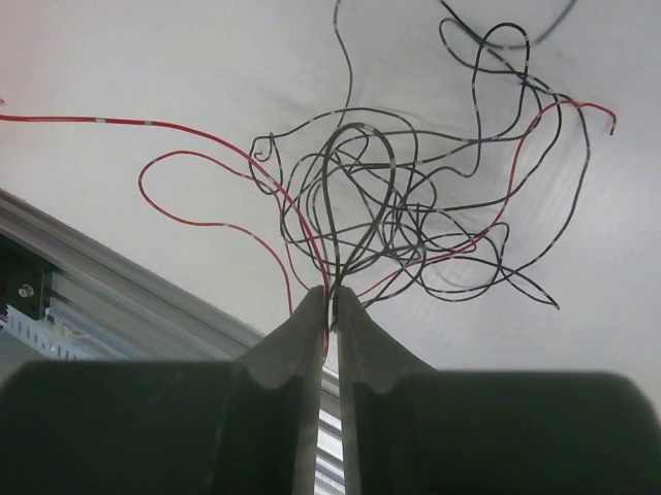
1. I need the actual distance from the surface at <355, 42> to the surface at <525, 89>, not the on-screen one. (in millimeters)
About 107 mm.
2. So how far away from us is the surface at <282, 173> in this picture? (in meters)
0.30 m.
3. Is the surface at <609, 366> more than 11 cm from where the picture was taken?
yes
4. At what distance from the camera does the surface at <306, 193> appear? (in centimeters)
The depth is 29 cm.
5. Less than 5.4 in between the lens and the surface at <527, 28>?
no
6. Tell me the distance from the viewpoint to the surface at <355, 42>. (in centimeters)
I'd say 26 cm.
